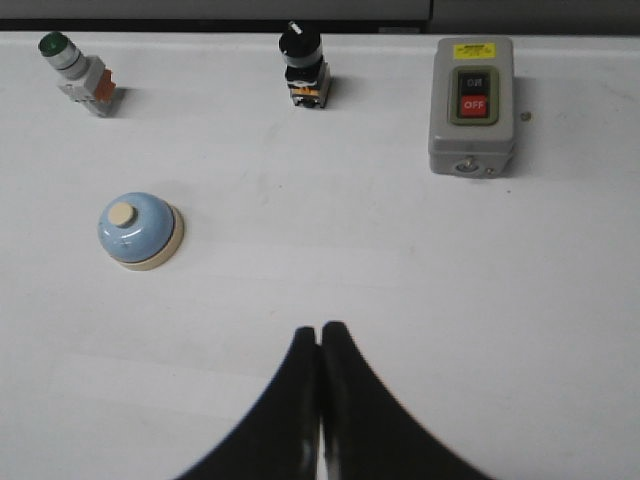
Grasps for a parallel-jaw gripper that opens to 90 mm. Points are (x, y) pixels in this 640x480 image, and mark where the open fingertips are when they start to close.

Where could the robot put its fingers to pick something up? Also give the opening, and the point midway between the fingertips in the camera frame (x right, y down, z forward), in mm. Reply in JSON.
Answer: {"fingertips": [[271, 63], [336, 58]], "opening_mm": 54, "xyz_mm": [-11, -139, 409]}

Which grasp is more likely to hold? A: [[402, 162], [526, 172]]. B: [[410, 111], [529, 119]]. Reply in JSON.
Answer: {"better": "B", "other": "off_balance"}

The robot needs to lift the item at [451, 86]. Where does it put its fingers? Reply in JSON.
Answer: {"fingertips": [[416, 111], [521, 112]]}

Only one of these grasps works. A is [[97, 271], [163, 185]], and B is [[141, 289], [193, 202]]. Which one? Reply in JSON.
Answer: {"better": "A", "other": "slips"}

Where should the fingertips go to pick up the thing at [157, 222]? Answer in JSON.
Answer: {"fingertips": [[105, 269], [180, 197]]}

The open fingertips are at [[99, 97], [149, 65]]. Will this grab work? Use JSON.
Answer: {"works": false, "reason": "misses"}

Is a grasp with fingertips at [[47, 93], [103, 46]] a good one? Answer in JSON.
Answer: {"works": true}

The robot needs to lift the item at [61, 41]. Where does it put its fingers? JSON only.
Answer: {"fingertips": [[50, 85], [98, 53]]}

